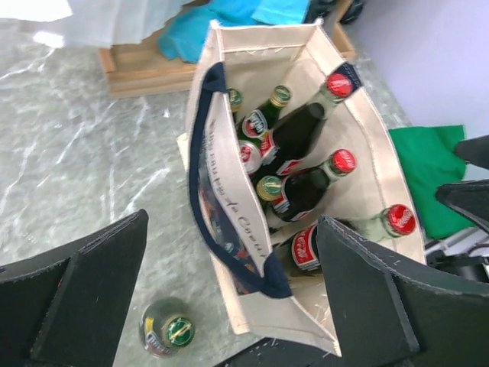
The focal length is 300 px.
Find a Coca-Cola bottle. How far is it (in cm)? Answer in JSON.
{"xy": [304, 187], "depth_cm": 37.0}
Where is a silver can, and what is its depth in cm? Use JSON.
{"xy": [250, 154], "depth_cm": 41.6}
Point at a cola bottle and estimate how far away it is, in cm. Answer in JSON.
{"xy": [394, 222], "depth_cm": 25.7}
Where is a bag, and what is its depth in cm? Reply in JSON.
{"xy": [247, 66], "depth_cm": 38.6}
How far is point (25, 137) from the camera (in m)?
0.460
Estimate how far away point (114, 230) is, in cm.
11.4
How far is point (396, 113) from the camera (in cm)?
76.3
